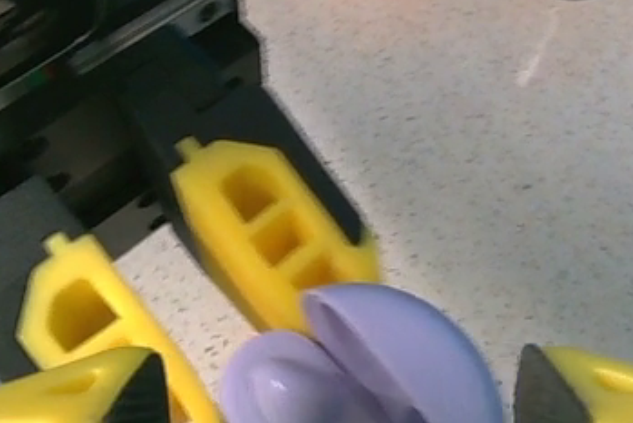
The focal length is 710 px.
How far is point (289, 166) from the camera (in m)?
0.14
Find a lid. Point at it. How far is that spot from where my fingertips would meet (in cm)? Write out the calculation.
Where the fingertips would meet: at (341, 382), depth: about 9.3 cm
Lid: at (427, 374), depth: about 11.1 cm
Ahead = object depth - fingertip depth = 11.1 - 9.3 = 1.8 cm
Right of the fingertips: about 1.4 cm
Down from the fingertips: about 0.5 cm
Straight-line distance = sqrt(ahead^2 + right^2 + down^2) = sqrt(1.8^2 + 1.4^2 + 0.5^2) = 2.3 cm
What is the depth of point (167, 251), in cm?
46.6
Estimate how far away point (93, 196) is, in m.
0.16
